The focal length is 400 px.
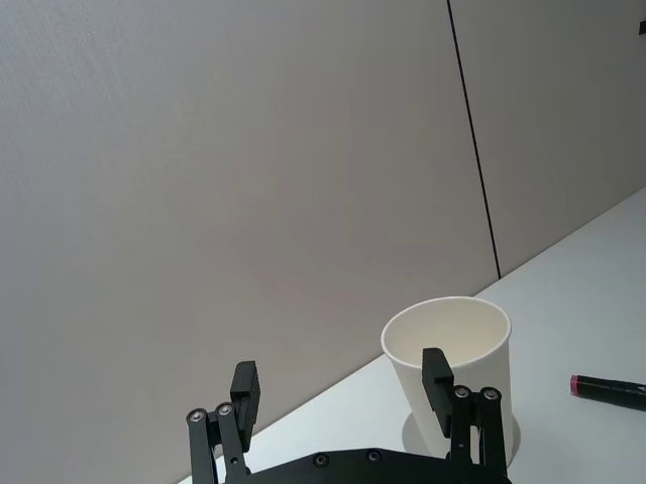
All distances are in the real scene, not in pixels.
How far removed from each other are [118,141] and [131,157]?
1.5cm

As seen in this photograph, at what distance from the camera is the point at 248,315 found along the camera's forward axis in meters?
0.377

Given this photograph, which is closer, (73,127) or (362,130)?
(73,127)

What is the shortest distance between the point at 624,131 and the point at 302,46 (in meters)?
0.556

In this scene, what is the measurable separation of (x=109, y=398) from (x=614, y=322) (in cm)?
47.7

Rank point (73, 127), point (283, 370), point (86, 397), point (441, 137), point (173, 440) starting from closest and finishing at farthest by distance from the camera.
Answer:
point (73, 127) < point (86, 397) < point (173, 440) < point (283, 370) < point (441, 137)

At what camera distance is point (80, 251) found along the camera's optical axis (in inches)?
11.97

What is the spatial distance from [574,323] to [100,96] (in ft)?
1.598

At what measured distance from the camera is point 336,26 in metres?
0.379

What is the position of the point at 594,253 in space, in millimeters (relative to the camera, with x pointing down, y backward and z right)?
(23, -529, 362)

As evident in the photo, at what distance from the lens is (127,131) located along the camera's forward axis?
30.9cm

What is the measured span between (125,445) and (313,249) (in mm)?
239

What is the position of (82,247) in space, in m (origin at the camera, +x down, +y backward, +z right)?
(0.008, -0.304, -0.187)

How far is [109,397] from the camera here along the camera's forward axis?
327mm

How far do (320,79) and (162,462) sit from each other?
1.257 feet

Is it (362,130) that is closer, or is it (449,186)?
(362,130)

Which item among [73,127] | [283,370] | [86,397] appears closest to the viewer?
[73,127]

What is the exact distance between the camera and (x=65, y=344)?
0.307m

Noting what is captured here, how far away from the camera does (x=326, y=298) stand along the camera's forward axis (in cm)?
41.5

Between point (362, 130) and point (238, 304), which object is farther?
point (362, 130)

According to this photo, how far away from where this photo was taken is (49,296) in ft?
0.979

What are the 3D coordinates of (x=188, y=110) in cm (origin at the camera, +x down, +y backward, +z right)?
(-10.5, -32.8, -11.3)

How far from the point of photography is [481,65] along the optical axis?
0.467 meters
